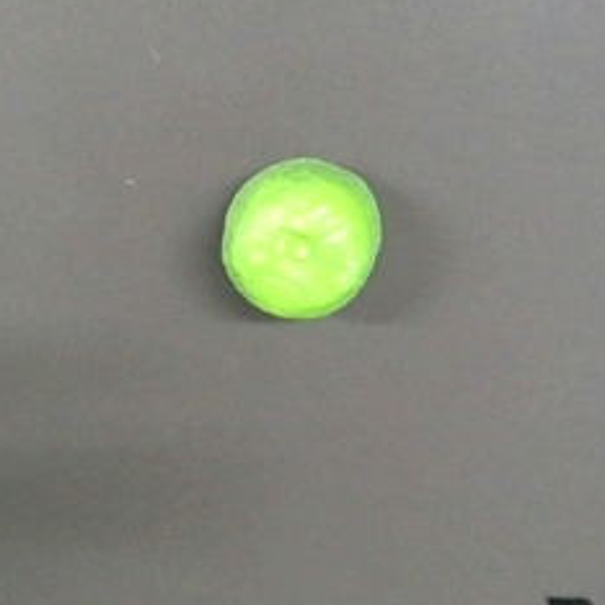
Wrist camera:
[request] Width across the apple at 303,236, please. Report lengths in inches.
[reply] About 2.9 inches.
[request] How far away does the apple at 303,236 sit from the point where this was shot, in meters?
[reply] The camera is 0.441 meters from the apple at 303,236.
